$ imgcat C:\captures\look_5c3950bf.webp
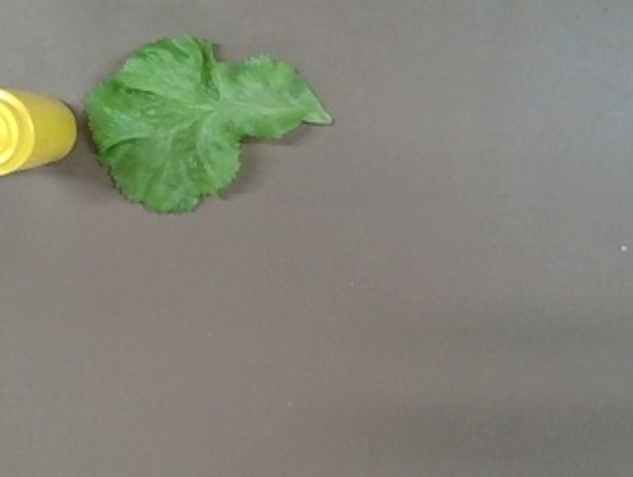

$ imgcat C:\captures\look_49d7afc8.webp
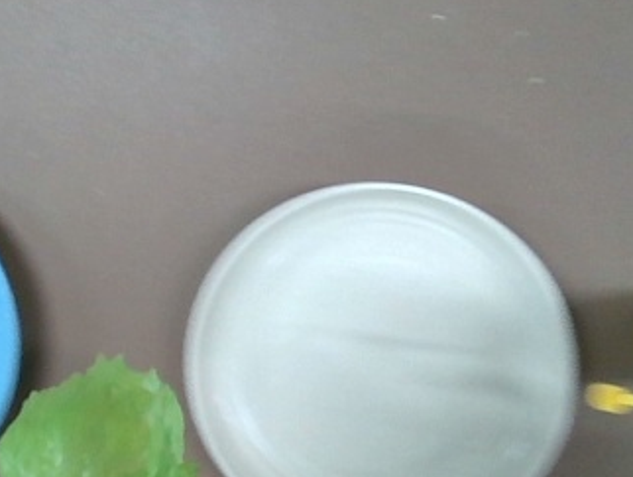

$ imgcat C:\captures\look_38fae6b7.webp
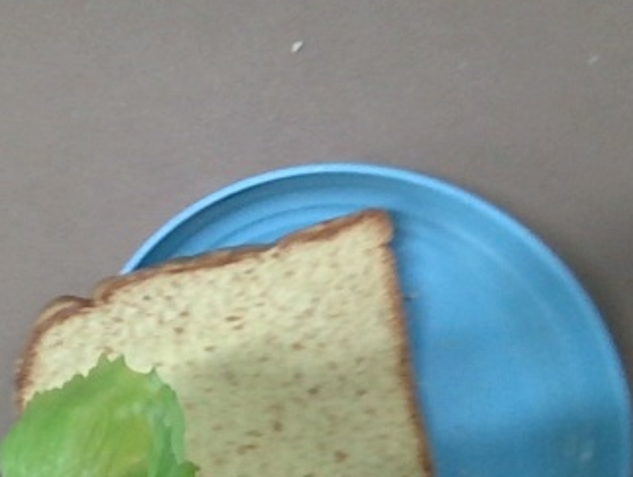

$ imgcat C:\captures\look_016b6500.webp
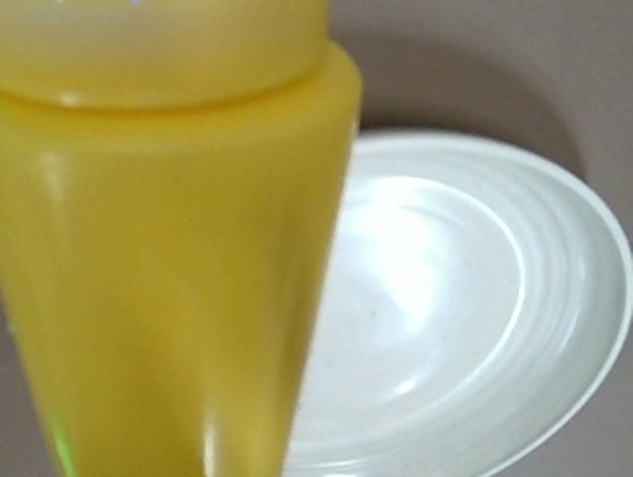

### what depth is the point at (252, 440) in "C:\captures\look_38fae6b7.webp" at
Maybe 26.8 centimetres.

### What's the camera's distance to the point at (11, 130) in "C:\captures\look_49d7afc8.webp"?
The point at (11, 130) in "C:\captures\look_49d7afc8.webp" sits about 42.3 centimetres away.

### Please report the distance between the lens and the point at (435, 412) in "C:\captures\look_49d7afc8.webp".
The depth is 41.7 centimetres.

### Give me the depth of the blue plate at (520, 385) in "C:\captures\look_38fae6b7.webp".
Looks like 27.7 centimetres.

